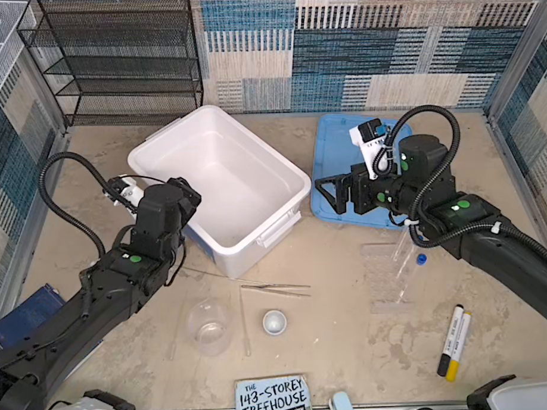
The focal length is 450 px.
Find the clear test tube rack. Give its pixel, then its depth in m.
(391, 287), 0.909 m
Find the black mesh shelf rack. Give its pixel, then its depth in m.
(90, 47), 1.106 m
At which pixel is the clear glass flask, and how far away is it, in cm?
(210, 325), 88.5 cm
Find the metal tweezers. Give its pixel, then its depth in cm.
(279, 288), 91.8 cm
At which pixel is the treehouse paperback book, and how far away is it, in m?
(272, 406), 0.758 m
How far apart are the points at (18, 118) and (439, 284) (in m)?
1.011
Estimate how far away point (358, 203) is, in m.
0.726
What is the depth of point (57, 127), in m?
1.250
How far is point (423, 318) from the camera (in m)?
0.885
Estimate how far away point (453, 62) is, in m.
1.169
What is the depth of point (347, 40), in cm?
111.4
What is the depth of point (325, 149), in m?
1.157
